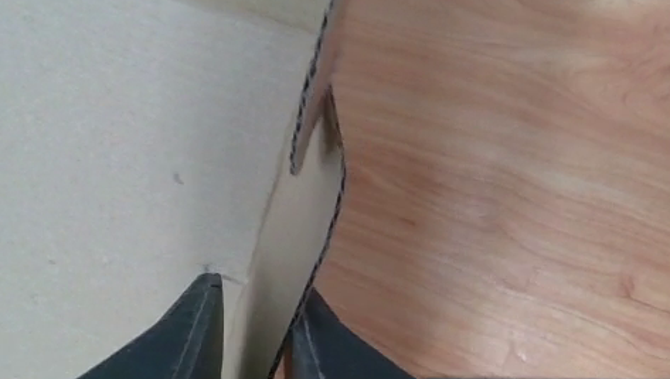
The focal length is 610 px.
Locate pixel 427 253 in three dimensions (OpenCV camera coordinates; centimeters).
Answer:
(3.6, 2.6, 25.0)

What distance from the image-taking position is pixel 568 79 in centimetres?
23.9

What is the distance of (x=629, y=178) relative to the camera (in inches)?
9.42

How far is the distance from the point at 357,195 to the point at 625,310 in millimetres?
109

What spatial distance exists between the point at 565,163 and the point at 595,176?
0.011 m

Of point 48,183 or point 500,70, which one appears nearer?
point 48,183

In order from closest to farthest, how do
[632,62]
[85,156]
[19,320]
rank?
[85,156], [19,320], [632,62]

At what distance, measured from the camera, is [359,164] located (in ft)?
0.824

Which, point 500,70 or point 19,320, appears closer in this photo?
point 19,320

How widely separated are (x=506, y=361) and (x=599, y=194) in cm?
7.3

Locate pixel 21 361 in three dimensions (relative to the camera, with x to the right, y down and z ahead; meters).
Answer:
(-0.110, 0.061, 0.198)

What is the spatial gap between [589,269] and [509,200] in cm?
3.9

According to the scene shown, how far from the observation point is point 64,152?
174 mm

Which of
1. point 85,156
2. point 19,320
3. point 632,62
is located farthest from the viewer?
point 632,62

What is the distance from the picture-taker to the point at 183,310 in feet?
0.364

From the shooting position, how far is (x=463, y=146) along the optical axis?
246 mm

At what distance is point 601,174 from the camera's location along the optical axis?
0.240 metres

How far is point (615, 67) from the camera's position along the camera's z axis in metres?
0.237

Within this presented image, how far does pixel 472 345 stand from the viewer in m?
0.251

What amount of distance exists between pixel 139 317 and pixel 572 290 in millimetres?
163

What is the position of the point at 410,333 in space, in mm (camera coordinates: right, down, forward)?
(30, 59, 253)

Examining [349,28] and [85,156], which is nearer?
[85,156]

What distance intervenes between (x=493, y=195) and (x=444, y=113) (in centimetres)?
3.7
